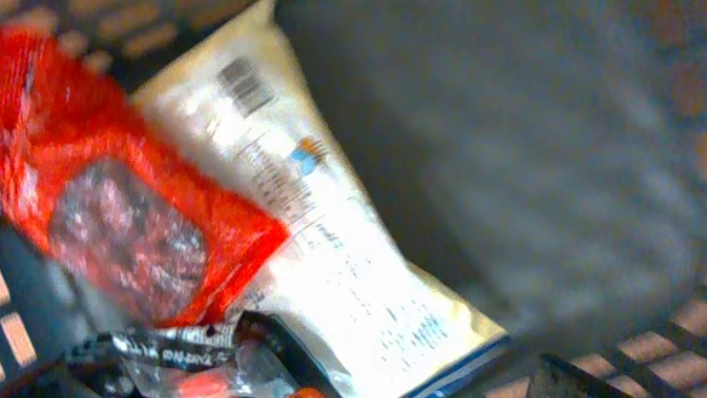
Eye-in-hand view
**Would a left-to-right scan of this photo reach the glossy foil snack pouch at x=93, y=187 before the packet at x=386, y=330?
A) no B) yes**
B

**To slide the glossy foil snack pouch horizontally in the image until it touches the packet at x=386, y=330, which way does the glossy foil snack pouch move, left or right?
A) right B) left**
A

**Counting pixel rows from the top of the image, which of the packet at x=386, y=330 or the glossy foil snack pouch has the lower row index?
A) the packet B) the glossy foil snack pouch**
B

